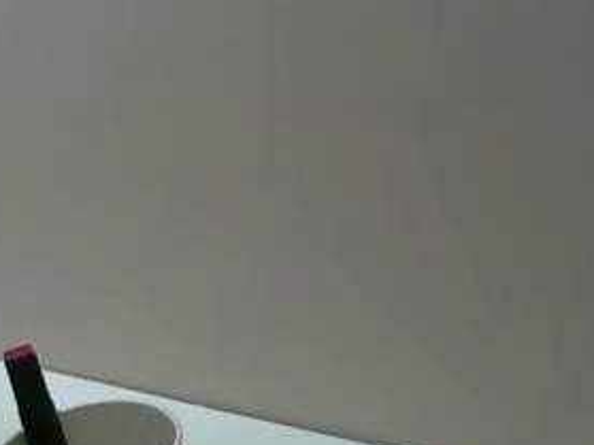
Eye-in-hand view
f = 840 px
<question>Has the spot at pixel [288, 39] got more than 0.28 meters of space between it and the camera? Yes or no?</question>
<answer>yes</answer>
